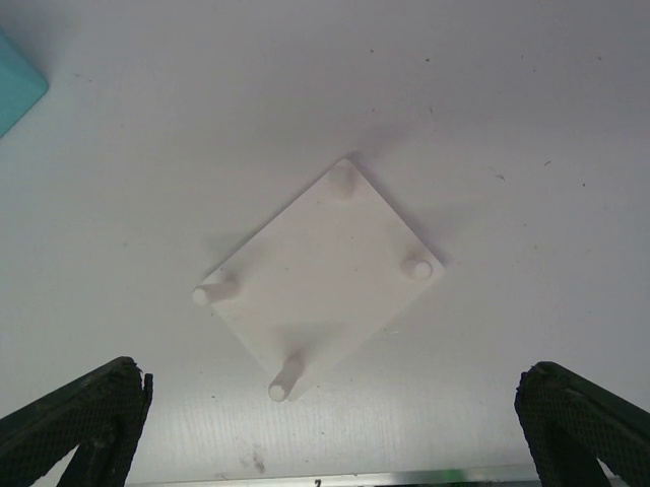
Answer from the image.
Question: Locate a white plate and estimate the distance from the camera (inches). Don't guess: give "null" if it isn't shown.
Answer: 320,279, 12.3 inches

Question: From this vantage point, how far off is the spot at 18,279?
Answer: 13.5 inches from the camera.

Question: Estimate how far from the lens the spot at 190,44 is.
Answer: 13.5 inches.

